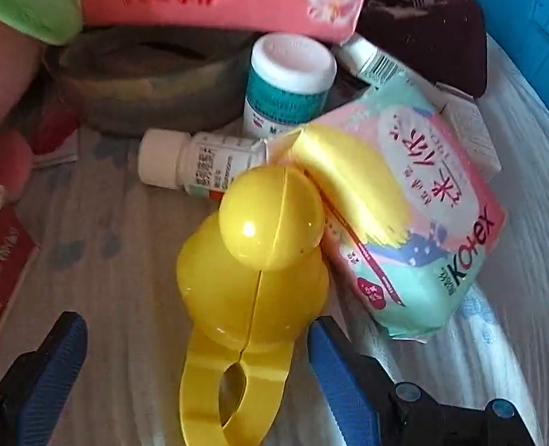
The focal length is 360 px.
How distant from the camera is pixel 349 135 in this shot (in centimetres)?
12.0

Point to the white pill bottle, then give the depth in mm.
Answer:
(196, 164), 142 mm

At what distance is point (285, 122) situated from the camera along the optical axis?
0.483ft

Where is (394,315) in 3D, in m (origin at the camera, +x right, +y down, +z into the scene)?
(0.045, 0.033, 0.126)

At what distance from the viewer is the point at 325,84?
0.14m

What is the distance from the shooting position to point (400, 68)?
15.4 cm

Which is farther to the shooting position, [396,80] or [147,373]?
[396,80]

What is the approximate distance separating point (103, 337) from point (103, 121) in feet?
0.33

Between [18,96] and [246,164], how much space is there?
0.10m

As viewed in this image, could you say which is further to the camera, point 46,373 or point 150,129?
point 150,129

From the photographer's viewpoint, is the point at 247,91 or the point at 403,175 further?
the point at 247,91

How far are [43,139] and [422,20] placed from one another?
22.7 centimetres

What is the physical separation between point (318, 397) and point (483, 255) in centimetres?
8.1

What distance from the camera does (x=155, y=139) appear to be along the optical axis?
0.14m

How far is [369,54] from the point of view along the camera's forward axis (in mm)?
147

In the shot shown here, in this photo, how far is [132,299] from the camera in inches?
5.06

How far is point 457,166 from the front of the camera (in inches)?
5.17

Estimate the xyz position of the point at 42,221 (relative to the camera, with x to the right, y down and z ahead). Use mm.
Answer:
(-101, -1, 137)
